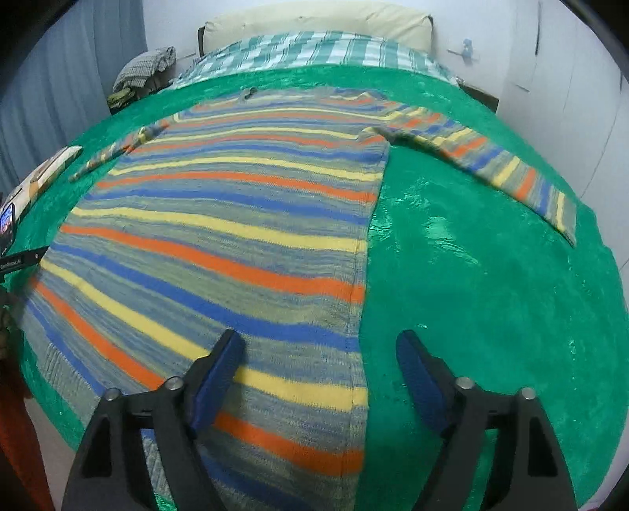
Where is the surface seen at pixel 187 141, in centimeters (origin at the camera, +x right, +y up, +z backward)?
(-16.8, 16.8, -24.7)

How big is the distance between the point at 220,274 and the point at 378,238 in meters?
0.095

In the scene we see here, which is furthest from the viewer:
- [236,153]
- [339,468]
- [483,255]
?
[236,153]

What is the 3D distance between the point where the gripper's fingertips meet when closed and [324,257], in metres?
0.046

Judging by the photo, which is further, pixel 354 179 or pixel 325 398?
pixel 354 179

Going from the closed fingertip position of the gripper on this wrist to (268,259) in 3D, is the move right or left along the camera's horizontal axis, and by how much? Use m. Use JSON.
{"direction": "left", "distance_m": 0.029}

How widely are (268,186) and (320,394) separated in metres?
0.146

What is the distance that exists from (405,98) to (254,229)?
40.0 cm

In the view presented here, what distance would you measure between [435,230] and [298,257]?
0.092m

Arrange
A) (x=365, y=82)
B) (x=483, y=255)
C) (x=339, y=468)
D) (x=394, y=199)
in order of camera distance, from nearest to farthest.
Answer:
(x=339, y=468), (x=483, y=255), (x=394, y=199), (x=365, y=82)

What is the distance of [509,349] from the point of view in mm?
99

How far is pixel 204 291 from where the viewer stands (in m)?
0.123

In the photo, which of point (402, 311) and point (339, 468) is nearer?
point (339, 468)

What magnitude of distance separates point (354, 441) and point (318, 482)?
0.078 feet

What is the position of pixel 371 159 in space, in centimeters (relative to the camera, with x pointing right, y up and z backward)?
(4.6, 9.9, -19.4)

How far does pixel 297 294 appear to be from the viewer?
0.122 m

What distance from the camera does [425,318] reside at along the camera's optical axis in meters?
0.114

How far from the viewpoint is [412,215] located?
15.8 centimetres

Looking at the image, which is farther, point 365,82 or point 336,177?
point 365,82

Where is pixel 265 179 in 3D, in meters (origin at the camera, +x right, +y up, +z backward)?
(-0.042, 0.074, -0.180)

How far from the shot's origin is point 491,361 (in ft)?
0.319

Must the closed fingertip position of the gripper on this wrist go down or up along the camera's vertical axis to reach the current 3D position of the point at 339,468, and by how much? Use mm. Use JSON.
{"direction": "down", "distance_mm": 42}

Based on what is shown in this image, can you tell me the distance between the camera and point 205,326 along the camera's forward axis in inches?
4.39

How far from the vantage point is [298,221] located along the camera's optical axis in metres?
0.151

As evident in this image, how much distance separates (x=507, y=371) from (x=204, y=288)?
16.9 cm

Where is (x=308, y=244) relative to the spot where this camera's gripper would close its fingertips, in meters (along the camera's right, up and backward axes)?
(-0.008, 0.053, -0.011)

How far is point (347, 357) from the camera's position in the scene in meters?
0.104
